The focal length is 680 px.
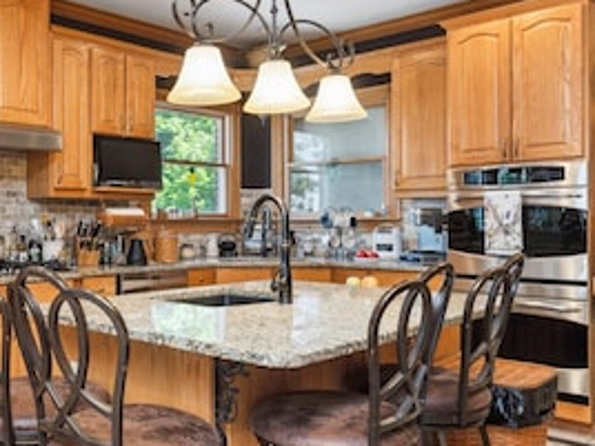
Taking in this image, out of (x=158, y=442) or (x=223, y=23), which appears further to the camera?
(x=223, y=23)

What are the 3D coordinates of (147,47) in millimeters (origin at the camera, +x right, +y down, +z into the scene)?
(-1112, -1289, 4845)

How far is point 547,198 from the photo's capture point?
13.6ft

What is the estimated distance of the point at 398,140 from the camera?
4.99m

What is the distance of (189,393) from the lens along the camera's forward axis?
76.5 inches

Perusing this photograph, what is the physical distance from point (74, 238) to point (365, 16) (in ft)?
8.47

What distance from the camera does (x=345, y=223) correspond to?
537 centimetres

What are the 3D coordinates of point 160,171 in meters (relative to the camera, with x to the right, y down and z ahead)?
(-0.98, -0.36, 4.68)

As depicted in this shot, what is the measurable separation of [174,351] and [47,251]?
240 centimetres

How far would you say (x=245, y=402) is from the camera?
79.2 inches

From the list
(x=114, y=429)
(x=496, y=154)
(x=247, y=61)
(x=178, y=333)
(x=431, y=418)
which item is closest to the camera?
(x=114, y=429)

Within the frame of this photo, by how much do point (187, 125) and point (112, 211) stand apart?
1.24 meters

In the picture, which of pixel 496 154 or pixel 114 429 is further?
pixel 496 154

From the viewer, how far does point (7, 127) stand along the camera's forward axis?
12.0 feet

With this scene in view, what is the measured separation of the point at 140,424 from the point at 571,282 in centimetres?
300

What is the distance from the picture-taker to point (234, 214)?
18.2 ft

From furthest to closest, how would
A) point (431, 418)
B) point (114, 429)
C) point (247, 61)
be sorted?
point (247, 61)
point (431, 418)
point (114, 429)

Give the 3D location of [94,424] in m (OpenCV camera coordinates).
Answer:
(-0.52, 0.52, 1.66)

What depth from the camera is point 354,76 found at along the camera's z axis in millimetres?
5304

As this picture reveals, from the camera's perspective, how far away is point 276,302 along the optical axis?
2.48 m

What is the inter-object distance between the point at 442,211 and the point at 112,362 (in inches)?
130

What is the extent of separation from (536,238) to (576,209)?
0.85 ft

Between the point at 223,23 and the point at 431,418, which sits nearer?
the point at 431,418
